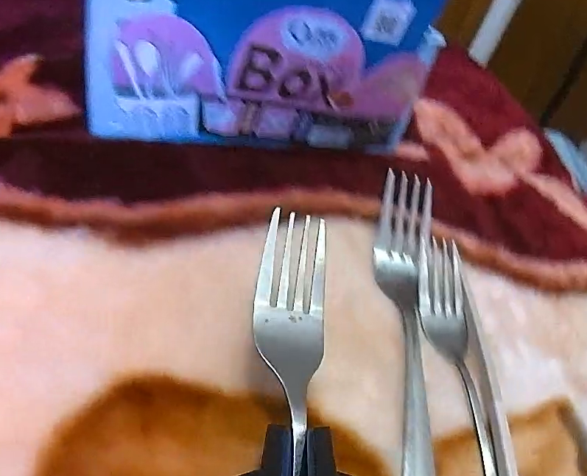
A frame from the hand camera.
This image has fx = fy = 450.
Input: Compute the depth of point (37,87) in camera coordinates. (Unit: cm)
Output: It's about 24.8 cm away.
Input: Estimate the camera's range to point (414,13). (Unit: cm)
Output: 19.5 cm from the camera.
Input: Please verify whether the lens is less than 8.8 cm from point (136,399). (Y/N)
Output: N
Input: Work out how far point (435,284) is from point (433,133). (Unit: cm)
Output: Approximately 18.1 cm.
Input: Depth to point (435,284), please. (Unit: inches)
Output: About 7.7 in.
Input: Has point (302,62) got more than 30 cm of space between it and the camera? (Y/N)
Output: N
